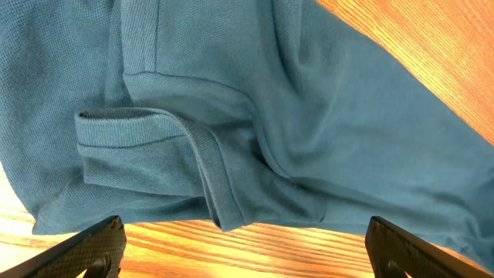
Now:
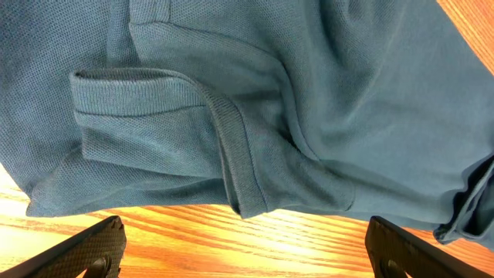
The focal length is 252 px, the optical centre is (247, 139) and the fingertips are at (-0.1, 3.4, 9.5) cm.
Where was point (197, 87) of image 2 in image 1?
[178, 122]
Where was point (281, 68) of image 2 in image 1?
[250, 102]
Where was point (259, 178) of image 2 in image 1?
[236, 195]
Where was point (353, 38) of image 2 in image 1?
[306, 77]
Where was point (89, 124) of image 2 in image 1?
[89, 154]
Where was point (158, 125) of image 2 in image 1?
[147, 153]
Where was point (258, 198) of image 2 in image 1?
[236, 212]
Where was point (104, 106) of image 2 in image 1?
[102, 139]
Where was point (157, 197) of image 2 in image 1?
[147, 214]
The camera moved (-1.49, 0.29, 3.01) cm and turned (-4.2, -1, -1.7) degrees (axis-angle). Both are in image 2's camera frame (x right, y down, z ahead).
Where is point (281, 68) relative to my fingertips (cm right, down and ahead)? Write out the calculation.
Same point in image 1: (250, 102)
Lens distortion: small
Corrected for the turn = (250, 102) rotated by (4.2, 1, 1.7) degrees = (256, 83)
Parallax in x = 256 − 281 = -25 px
Pixels from centre = 256 − 247 = 9 px
Depth = (focal length × move right − pixels from centre × move ahead) ÷ parallax = (252 × (-1.49) − 9 × 3.01) ÷ (-25) = (-375.48 − 27.09) ÷ (-25) = -402.57 ÷ (-25) = 16.1 cm
Right of the camera = (x − centre x) × depth ÷ focal length = (281 − 247) × 16.1 ÷ 252 = 2.2 cm
Down from the camera = (y − centre y) × depth ÷ focal length = (68 − 139) × 16.1 ÷ 252 = -4.5 cm
From the fingertips = (right, down, depth) − fingertips = (2.2, -4.5, 16.1) − (-0.1, 3.4, 9.5) = (2.3, -7.9, 6.6) cm
Between the fingers? no
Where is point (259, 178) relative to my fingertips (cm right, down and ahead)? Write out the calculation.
Same point in image 1: (236, 195)
Lens distortion: small
Corrected for the turn = (236, 195) rotated by (4.2, 1, 1.7) degrees = (239, 176)
Parallax in x = 239 − 259 = -20 px
Pixels from centre = 239 − 247 = -8 px
Depth = (focal length × move right − pixels from centre × move ahead) ÷ parallax = (252 × (-1.49) − (-8) × 3.01) ÷ (-20) = (-375.48 − (-24.08)) ÷ (-20) = -351.4 ÷ (-20) = 17.6 cm
Right of the camera = (x − centre x) × depth ÷ focal length = (259 − 247) × 17.6 ÷ 252 = 0.8 cm
Down from the camera = (y − centre y) × depth ÷ focal length = (178 − 139) × 17.6 ÷ 252 = 2.7 cm
From the fingertips = (right, down, depth) − fingertips = (0.8, 2.7, 17.6) − (-0.1, 3.4, 9.5) = (0.9, -0.7, 8.1) cm
Between the fingers? no
